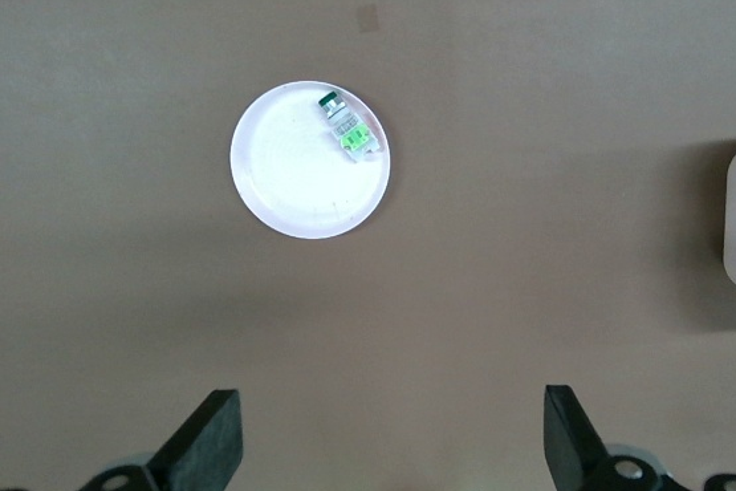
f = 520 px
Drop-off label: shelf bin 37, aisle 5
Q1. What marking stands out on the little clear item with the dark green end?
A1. A bright green patch

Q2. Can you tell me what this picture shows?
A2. A small clear item with a dark green end and a bright green patch rests on a round white plate on a plain brownish-grey surface, with dark gripper fingers at the bottom and part of a white object at the right edge.

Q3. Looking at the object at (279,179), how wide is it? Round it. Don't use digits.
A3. nineteen centimetres

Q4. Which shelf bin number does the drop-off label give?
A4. Shelf bin 37

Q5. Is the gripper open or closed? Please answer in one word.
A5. Open

